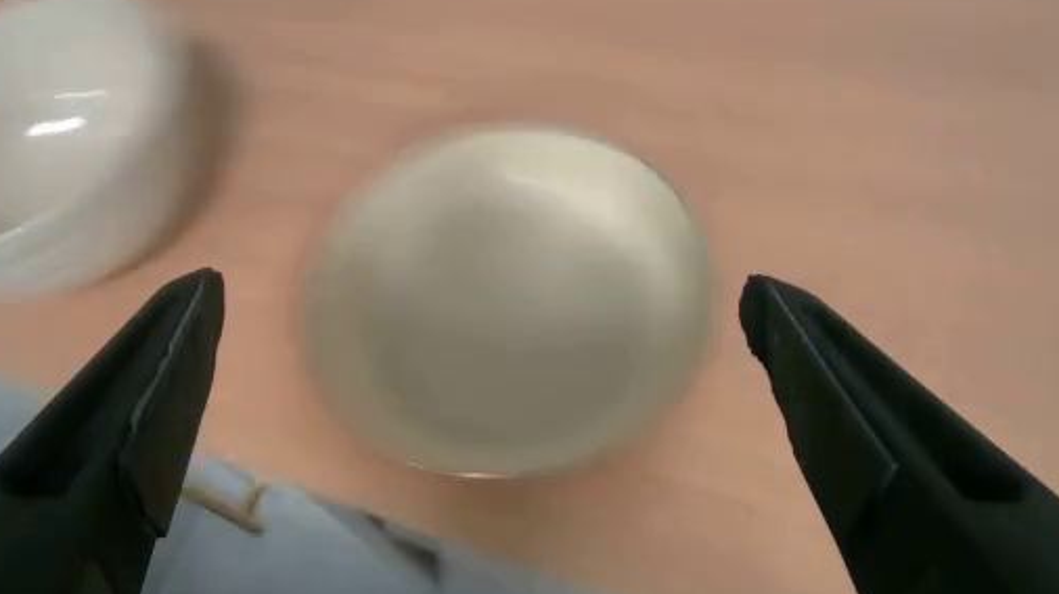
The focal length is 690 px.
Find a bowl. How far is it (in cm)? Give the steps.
Pixel: (507, 283)
Endpoints: (304, 301), (708, 301)
Apparent size = 708 - 304 = 404 px
Physical size: about 14.7 cm
Distance from the camera = focal length * physical size / apparent size = 690 * 14.7 / 404 = 25.1 cm
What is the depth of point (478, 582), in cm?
20.0
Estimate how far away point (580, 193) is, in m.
0.27
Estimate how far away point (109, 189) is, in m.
0.27
